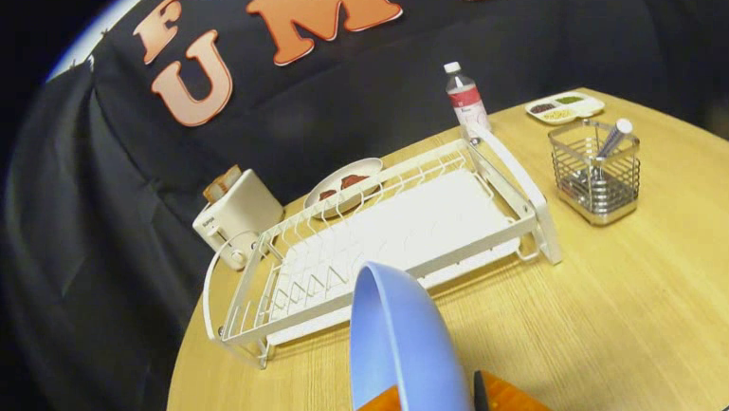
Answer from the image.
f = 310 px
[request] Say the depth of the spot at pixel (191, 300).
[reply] 91.3 centimeters
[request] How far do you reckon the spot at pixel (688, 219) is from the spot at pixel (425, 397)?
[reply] 36.7 centimeters
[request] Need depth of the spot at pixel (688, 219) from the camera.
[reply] 20.4 centimeters
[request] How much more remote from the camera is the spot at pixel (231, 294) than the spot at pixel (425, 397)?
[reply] 53.0 centimeters
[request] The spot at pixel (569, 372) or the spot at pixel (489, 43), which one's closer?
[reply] The spot at pixel (569, 372)
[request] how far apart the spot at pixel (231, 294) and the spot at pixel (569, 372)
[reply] 63.6 centimeters
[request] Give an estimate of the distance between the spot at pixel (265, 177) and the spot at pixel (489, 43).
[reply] 75.7 centimeters
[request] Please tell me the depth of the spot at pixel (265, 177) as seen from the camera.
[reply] 93.0 centimeters
